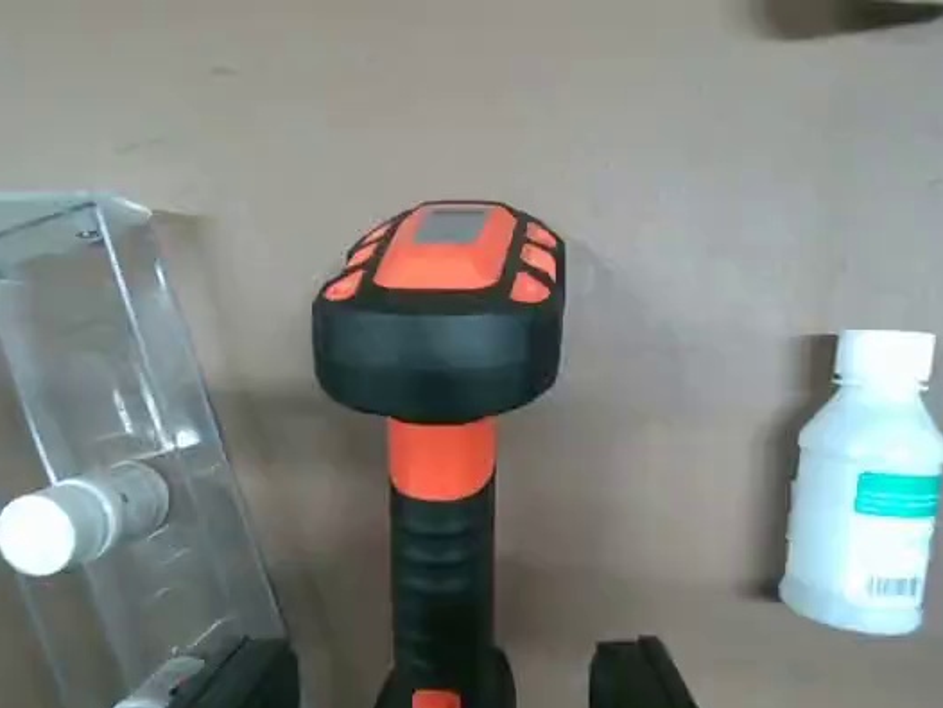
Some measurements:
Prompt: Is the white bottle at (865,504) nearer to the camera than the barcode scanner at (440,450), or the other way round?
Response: The barcode scanner

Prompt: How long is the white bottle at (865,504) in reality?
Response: Around 98 mm

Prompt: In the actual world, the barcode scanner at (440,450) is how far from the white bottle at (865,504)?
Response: Around 140 mm

